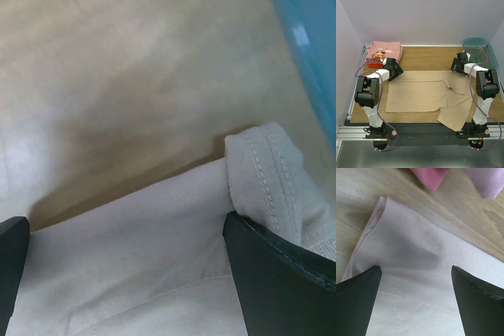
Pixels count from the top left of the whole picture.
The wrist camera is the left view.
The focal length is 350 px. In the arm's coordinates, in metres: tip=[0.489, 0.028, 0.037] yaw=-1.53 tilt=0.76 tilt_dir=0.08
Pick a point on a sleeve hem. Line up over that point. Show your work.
Sleeve hem: pixel (276, 185)
Spot straight below the gripper: (125, 223)
Offset right in the picture ≈ 0.060 m
Offset up in the picture ≈ 0.018 m
Picture right, in the arm's axes = (cos(yaw), sin(yaw)) = (cos(-1.53), sin(-1.53)) = (0.041, -0.999)
Picture up, in the arm's axes = (-sin(yaw), cos(yaw)) = (0.999, 0.041)
Move = offset right · picture right + offset up · picture up = 0.060 · (0.041, -0.999) + 0.018 · (0.999, 0.041) = (0.020, -0.059) m
Goal = tip + move = (0.489, 0.028) + (0.020, -0.059) = (0.509, -0.031) m
Distance to move = √(0.020² + (-0.059)²) = 0.062 m
Lined up before moving (within 0.02 m)? 0.062 ≥ 0.02, so no
